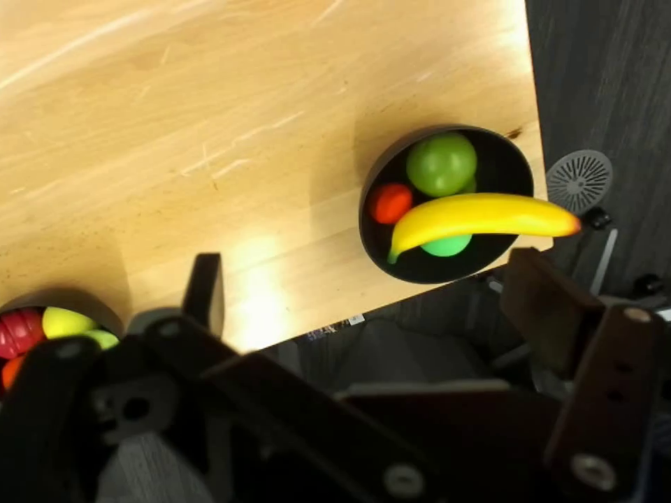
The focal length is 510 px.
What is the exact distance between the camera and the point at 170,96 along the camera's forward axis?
470 millimetres

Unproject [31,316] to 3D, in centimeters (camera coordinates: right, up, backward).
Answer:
(-32.4, -7.0, -52.4)

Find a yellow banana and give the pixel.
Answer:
(483, 214)

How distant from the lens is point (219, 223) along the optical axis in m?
0.530

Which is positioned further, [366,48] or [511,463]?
[366,48]

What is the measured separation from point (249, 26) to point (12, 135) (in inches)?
9.67

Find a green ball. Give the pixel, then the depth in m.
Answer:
(440,164), 0.495 m

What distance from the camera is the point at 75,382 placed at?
0.289 feet

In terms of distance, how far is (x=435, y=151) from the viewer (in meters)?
0.493

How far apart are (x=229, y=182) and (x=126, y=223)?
0.378 ft

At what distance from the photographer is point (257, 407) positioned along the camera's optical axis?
0.080 meters

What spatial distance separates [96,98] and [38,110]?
0.183 ft

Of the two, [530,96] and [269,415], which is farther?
[530,96]

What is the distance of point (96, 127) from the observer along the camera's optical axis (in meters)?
0.471

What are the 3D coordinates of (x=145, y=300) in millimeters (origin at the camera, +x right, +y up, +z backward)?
(-214, -55, -560)

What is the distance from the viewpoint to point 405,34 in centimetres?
47.6

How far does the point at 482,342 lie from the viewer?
66.95 inches

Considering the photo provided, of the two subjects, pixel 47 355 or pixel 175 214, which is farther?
pixel 175 214

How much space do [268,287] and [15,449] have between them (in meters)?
0.501
